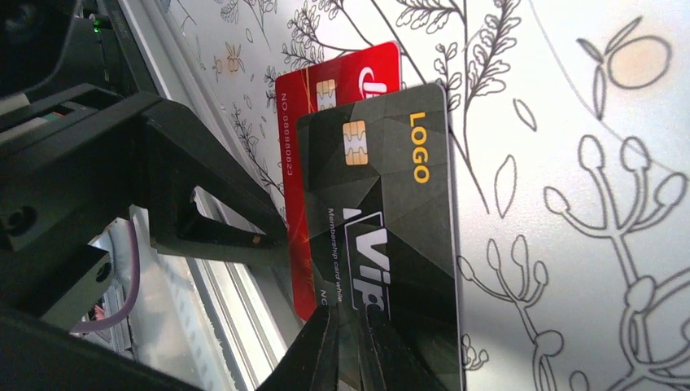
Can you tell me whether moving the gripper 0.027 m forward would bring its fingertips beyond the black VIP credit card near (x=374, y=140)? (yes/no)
yes
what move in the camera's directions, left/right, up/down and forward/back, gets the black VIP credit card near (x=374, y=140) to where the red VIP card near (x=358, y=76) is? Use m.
left 0.004 / up 0.016 / forward 0.001
